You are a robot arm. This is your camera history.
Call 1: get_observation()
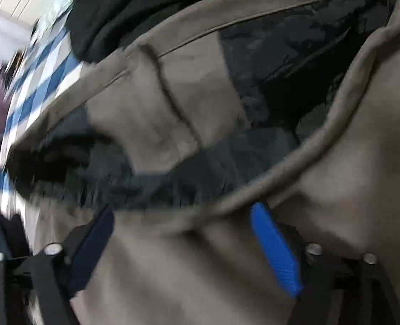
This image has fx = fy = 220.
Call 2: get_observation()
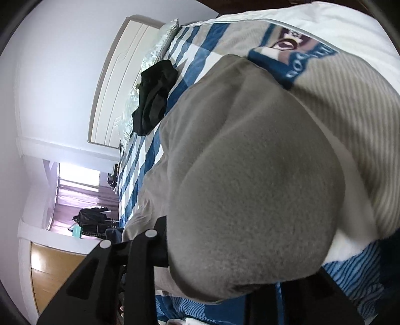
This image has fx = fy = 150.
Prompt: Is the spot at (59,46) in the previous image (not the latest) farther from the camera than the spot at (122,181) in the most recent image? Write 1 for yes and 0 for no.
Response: 0

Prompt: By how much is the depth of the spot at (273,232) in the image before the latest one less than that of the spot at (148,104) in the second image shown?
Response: 53 cm

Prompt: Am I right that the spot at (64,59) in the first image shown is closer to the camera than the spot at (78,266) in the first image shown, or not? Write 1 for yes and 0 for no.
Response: 0

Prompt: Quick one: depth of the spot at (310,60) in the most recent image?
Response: 10 cm

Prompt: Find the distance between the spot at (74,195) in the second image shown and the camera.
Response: 347 cm

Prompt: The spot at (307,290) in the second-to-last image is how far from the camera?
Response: 5 cm

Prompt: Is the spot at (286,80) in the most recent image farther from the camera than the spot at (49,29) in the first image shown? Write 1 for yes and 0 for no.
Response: 0

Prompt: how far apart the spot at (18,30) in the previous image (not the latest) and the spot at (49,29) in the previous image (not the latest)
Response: 75 cm

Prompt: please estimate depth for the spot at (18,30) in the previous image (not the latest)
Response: 110 cm

